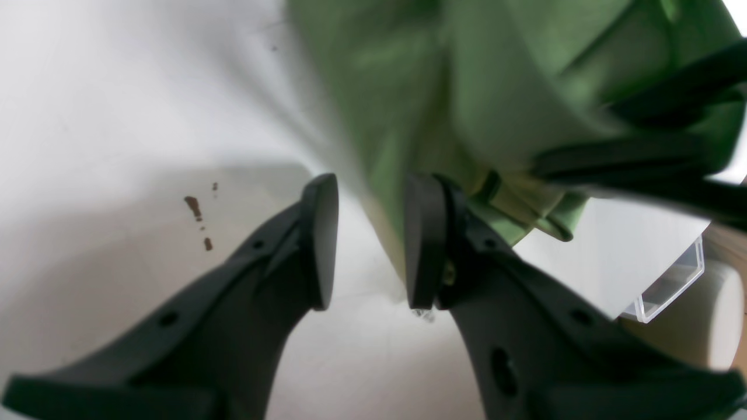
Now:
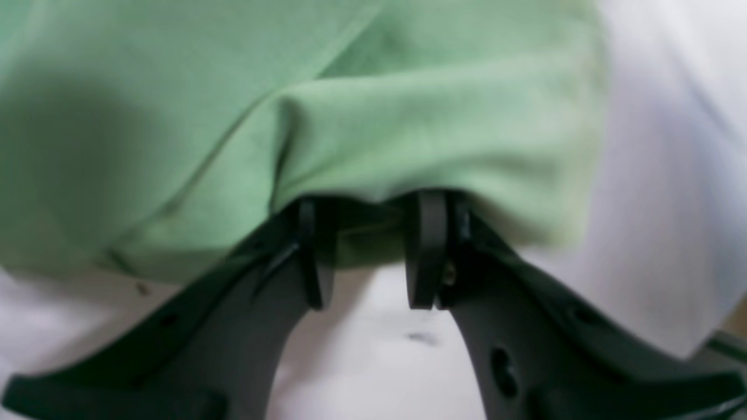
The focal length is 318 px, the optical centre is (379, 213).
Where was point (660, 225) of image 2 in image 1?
[574, 244]
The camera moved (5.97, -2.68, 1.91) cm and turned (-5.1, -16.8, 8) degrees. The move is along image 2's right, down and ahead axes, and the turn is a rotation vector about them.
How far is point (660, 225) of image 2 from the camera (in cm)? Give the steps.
In image 1: (574, 244)
Lens distortion: small
Without the rotation = (574, 244) rotated by (5.1, 16.8, -8) degrees = (737, 177)
Disparity in x = 737 - 660 = 77 px
Pixels from centre = 737 - 379 = 358 px
Depth = (focal length * move right - pixels from centre * move ahead) / disparity = (318 * 5.97 - 358 * 1.91) / 77 = (1898.46 - 683.78) / 77 = 1214.68 / 77 = 15.8 cm
